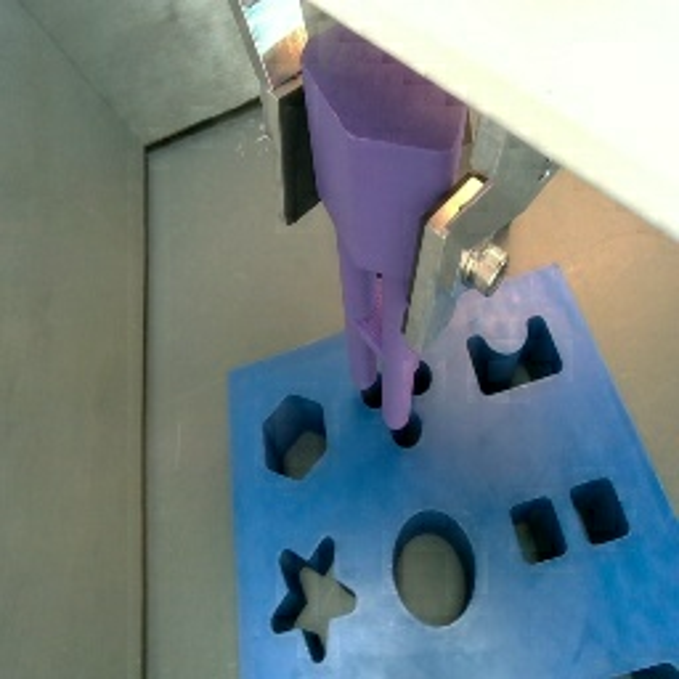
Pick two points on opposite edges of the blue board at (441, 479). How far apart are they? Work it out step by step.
True size ≈ 23.1 cm
Edge pixels: (235, 488), (651, 470)
Size in the image = √((651 - 235)² + (488 - 470)²) = 416 px
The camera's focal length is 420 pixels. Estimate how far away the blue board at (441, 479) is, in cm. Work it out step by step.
Depth = focal length · true size / size in the image = 420 · 23.1 / 416 = 23.3 cm
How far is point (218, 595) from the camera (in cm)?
27.6
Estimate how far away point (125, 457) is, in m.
0.311
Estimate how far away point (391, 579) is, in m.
0.218
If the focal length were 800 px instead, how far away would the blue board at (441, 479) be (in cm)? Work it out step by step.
Depth = focal length · true size / size in the image = 800 · 23.1 / 416 = 44.4 cm
